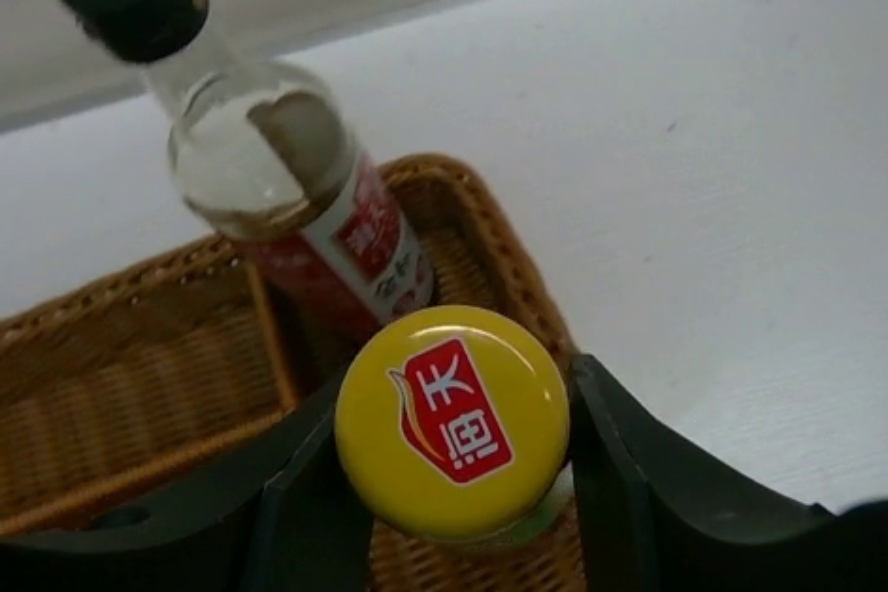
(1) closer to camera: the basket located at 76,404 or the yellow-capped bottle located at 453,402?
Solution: yellow-capped bottle
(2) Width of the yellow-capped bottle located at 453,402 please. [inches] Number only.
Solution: 1.3
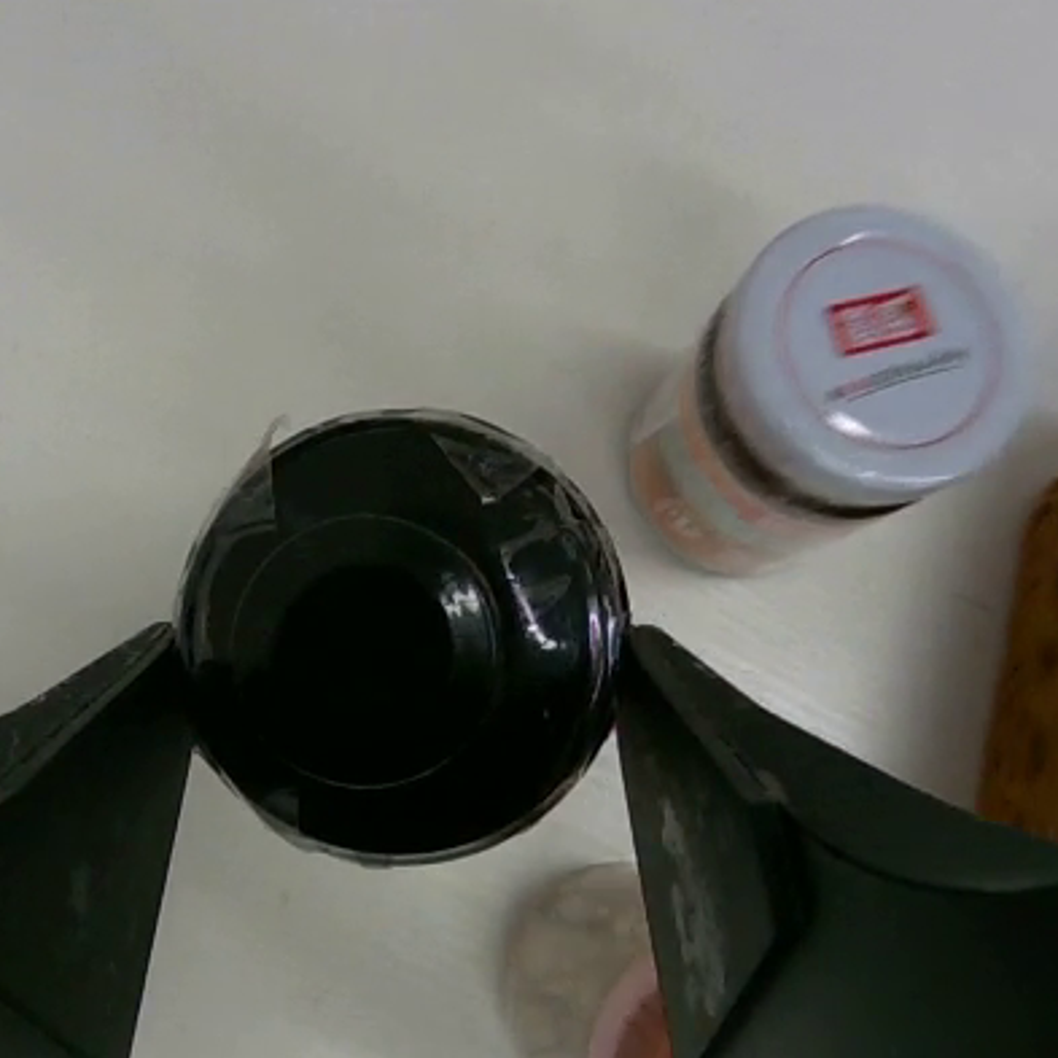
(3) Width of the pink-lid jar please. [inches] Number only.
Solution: 2.3
